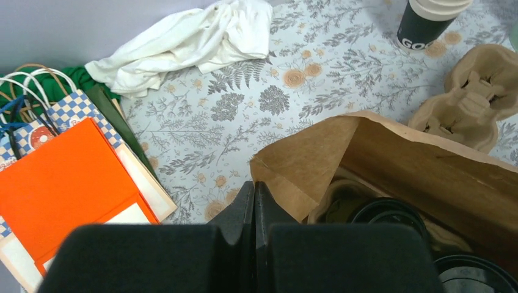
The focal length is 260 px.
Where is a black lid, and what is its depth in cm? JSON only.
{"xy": [470, 274], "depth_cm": 23.8}
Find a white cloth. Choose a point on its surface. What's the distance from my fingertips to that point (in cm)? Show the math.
Where the fingertips would meet: at (256, 182), depth: about 14.9 cm
White cloth: at (214, 36), depth: about 49.1 cm
Ahead = object depth - fingertip depth = 49.1 - 14.9 = 34.2 cm
Right of the fingertips: about -8.3 cm
Down from the fingertips: about -23.0 cm
Total distance = sqrt(ahead^2 + right^2 + down^2) = sqrt(34.2^2 + (-8.3)^2 + (-23.0)^2) = 42.0 cm
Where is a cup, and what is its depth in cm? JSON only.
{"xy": [429, 15], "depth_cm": 39.3}
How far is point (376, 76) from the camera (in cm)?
48.4
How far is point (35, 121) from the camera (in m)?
0.45
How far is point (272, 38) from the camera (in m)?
0.54
